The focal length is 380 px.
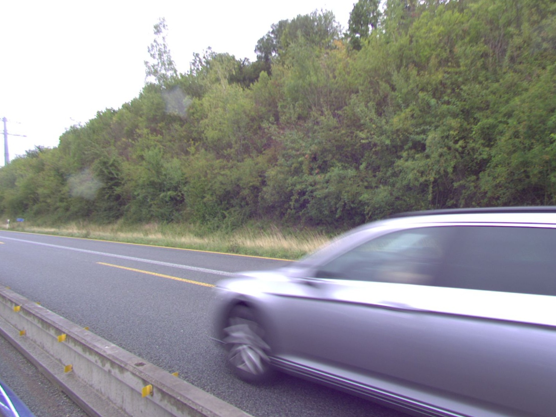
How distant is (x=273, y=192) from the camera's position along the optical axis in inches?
643

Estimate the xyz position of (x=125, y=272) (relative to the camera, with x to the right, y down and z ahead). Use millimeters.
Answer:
(-3937, 1607, 10076)

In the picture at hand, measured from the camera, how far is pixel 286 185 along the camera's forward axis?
16078mm

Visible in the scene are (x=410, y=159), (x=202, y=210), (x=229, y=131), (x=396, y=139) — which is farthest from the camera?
(x=229, y=131)

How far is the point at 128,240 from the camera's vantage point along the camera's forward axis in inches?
834

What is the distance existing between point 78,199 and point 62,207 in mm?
3342

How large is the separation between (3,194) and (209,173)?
5499 centimetres

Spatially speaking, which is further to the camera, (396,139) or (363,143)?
(363,143)

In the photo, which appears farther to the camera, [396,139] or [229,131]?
[229,131]

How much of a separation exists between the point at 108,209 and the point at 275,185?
62.6 feet

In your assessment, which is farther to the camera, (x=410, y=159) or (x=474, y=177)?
(x=410, y=159)

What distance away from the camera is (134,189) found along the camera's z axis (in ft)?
90.5

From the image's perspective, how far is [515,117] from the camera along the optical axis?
35.6 ft

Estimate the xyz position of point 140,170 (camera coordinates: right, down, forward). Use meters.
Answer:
(-10.97, -3.01, 31.18)

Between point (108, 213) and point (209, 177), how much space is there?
13316 millimetres

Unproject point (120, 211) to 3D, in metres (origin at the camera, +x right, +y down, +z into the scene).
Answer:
(-12.09, 0.24, 30.10)

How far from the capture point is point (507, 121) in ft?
36.2

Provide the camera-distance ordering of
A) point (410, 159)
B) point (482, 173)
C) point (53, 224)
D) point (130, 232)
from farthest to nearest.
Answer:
point (53, 224) → point (130, 232) → point (410, 159) → point (482, 173)

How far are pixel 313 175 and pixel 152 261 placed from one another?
746 cm

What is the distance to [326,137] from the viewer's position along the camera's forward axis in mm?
15617

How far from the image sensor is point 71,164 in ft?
151

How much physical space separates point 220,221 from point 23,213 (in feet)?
137

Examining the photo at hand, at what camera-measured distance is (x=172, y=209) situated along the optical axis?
24.6m
